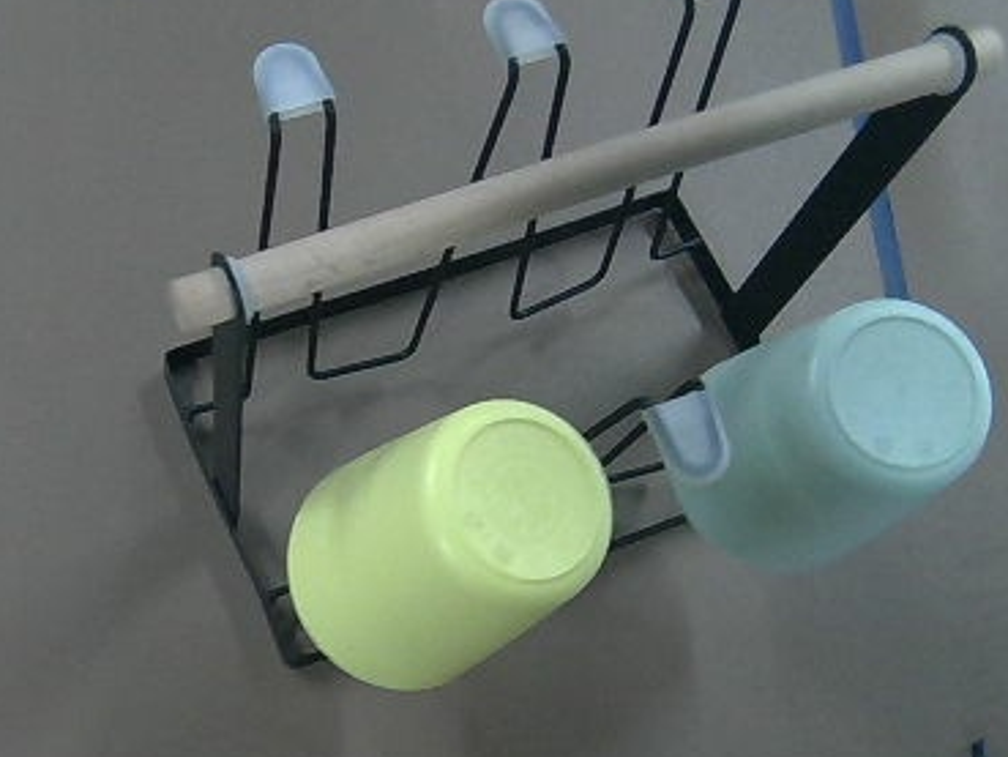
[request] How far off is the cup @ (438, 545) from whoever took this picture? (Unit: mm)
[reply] Its depth is about 320 mm.
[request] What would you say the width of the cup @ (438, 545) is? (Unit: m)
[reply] About 0.063 m, judging by the image.
